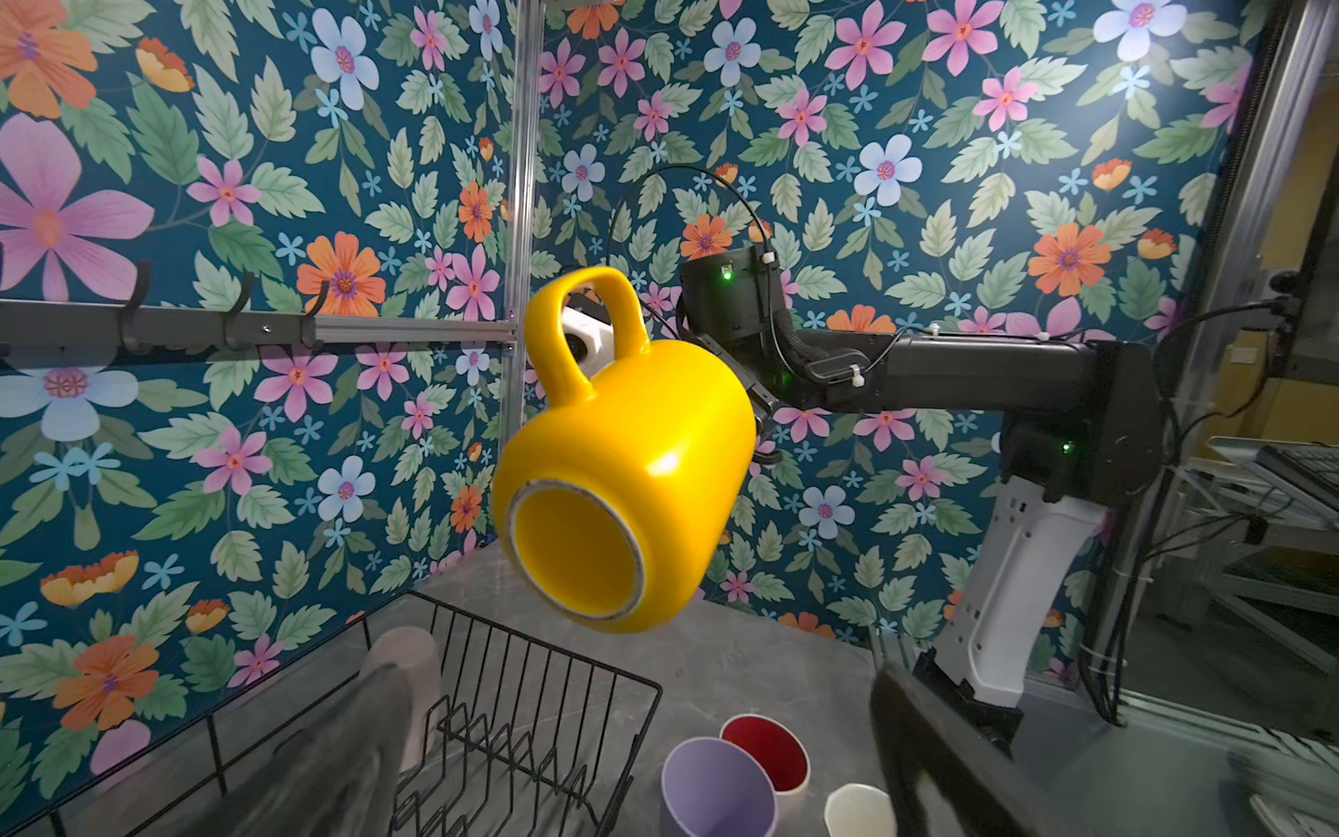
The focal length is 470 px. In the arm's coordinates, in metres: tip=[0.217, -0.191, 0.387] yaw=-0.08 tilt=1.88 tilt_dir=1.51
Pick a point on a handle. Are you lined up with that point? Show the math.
Handle: pixel (569, 388)
Spot straight below the gripper: below the image
Offset right in the image ≈ -0.025 m
Offset up in the image ≈ 0.065 m
Image right, in the arm's axes = (cos(yaw), sin(yaw)) = (cos(-0.08), sin(-0.08)) = (0.997, -0.080)
Image up, in the arm's axes = (-sin(yaw), cos(yaw)) = (0.080, 0.997)
Move = offset right × image right + offset up × image up = -0.025 × (0.997, -0.080) + 0.065 × (0.080, 0.997) = (-0.020, 0.067) m
New position = tip + move = (0.217, -0.191) + (-0.020, 0.067) = (0.197, -0.124) m
Distance to move = √((-0.020)² + 0.067²) = 0.070 m
Lined up (within 0.02 m)? 0.070 ≥ 0.02, so no
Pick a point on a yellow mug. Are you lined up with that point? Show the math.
Yellow mug: pixel (621, 472)
Spot straight below the gripper: below the image
Offset right in the image ≈ -0.007 m
Offset up in the image ≈ 0.049 m
Image right, in the arm's axes = (cos(yaw), sin(yaw)) = (cos(-0.08), sin(-0.08)) = (0.997, -0.080)
Image up, in the arm's axes = (-sin(yaw), cos(yaw)) = (0.080, 0.997)
Move = offset right × image right + offset up × image up = -0.007 × (0.997, -0.080) + 0.049 × (0.080, 0.997) = (-0.003, 0.049) m
New position = tip + move = (0.217, -0.191) + (-0.003, 0.049) = (0.214, -0.142) m
Distance to move = √((-0.003)² + 0.049²) = 0.049 m
Lined up (within 0.02 m)? 0.049 ≥ 0.02, so no
